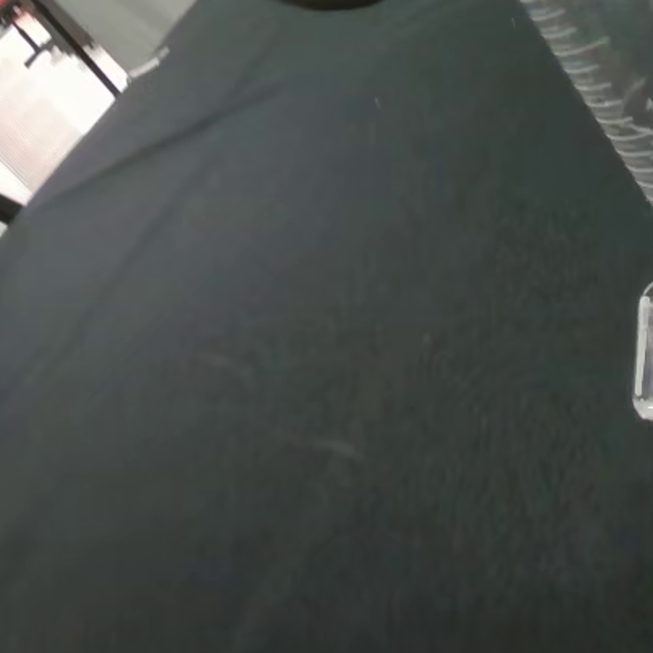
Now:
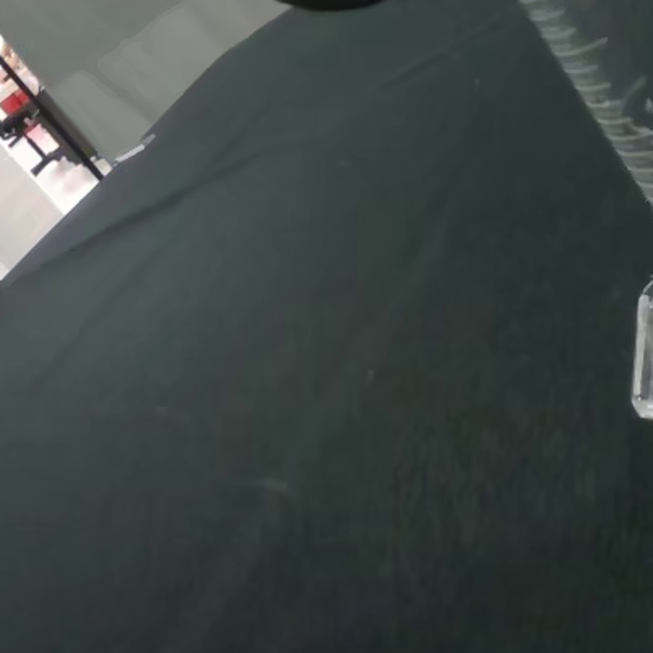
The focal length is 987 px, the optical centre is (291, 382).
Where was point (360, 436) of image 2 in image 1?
[420, 403]
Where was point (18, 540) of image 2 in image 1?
[86, 487]
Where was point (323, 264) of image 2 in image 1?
[366, 215]
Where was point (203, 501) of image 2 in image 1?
[268, 459]
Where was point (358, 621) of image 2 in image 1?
[434, 588]
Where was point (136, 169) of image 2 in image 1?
[153, 89]
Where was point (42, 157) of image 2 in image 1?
[35, 49]
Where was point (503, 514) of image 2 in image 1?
[567, 491]
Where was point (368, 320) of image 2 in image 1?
[418, 280]
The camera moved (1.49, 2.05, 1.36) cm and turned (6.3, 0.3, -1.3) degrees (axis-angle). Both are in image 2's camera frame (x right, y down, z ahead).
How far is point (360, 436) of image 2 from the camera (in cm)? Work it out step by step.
Same point in image 1: (420, 403)
Lens distortion: small
With the camera's turn undone = (420, 403) rotated by (-6.3, -0.3, 1.3) degrees = (414, 515)
Shift in y = 515 - 436 = 79 px
Pixels from centre = 515 - 382 = 133 px
Depth = (focal length * move down - pixels from centre * move ahead) / shift = (987 * 2.05 - 133 * 1.36) / 79 = (2023.35 - 180.88) / 79 = 1842.47 / 79 = 23.3 cm
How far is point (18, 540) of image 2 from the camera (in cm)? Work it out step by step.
Same point in image 1: (86, 487)
Lens distortion: small
With the camera's turn undone = (86, 487) rotated by (-6.3, -0.3, 1.3) degrees = (73, 594)
Shift in x = 73 - 18 = 55 px
Pixels from centre = 73 - 291 = -218 px
Depth = (focal length * move right - pixels from centre * move ahead) / shift = (987 * 1.49 - (-218) * 1.36) / 55 = (1470.63 - (-296.48)) / 55 = 1767.11 / 55 = 32.1 cm
